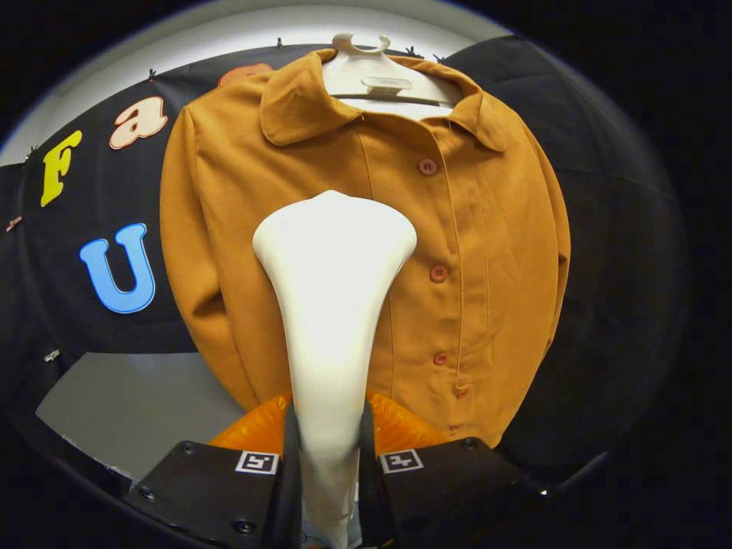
How far is the mustard-brown jacket at (x=492, y=251) from me, looking through this camera? Use centimeters. Just the number.
21.6
Between the spot at (x=295, y=409) and the spot at (x=528, y=180), which is further from where the shot was taken?
spot at (x=528, y=180)
which is deeper the spot at (x=396, y=345) or the spot at (x=258, y=213)
spot at (x=396, y=345)
The spot at (x=373, y=106) or the spot at (x=278, y=401): which one is nearer the camera?
spot at (x=278, y=401)
How far is the mustard-brown jacket at (x=492, y=251) to the spot at (x=396, y=345)? Use centimeters. Just the number.
13.6
